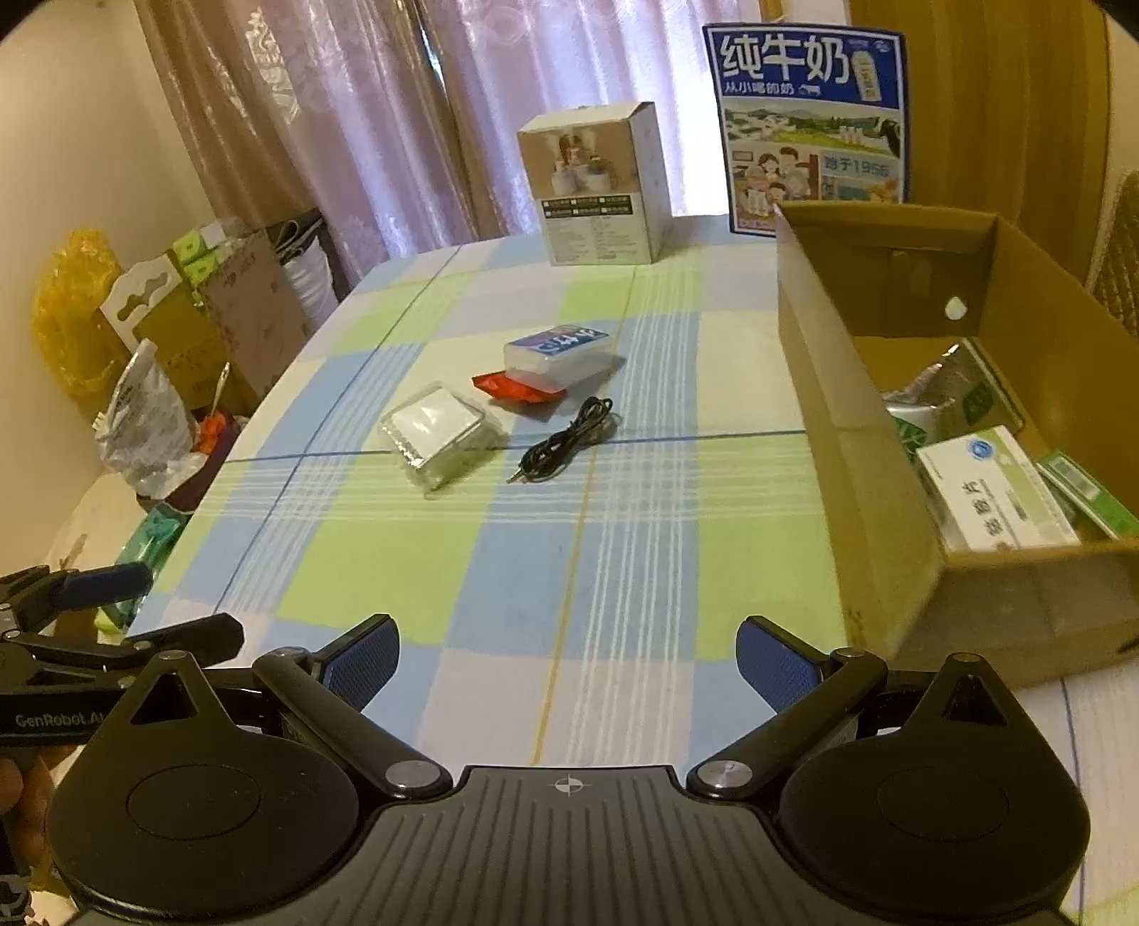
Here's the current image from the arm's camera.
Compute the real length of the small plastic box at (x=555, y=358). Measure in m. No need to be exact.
Somewhere around 0.09 meters.

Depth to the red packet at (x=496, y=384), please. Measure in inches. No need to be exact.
17 inches.

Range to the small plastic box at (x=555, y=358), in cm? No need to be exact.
Looks like 39 centimeters.

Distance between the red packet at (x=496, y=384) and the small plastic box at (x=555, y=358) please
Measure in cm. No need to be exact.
6 centimeters

